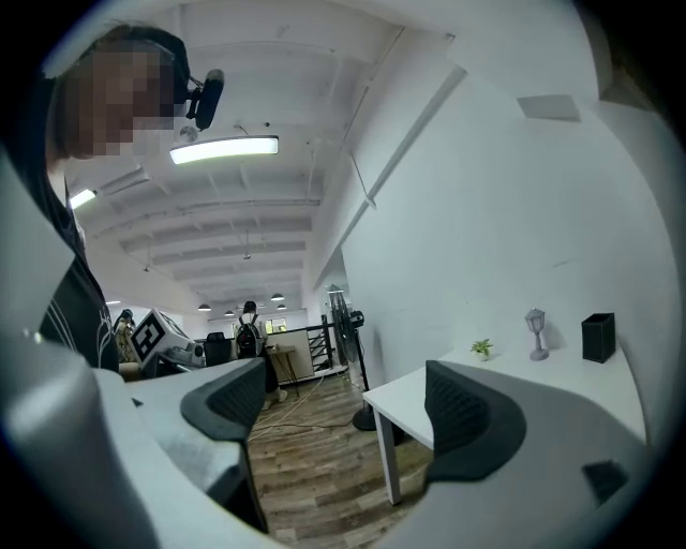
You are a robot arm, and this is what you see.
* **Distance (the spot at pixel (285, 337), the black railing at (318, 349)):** 3.1 feet
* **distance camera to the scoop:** scoop not found
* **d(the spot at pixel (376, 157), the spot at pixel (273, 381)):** 9.5 feet
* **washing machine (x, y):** no washing machine in this image
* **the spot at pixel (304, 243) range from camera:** 16.1 feet
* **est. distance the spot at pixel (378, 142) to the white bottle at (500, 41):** not in the image
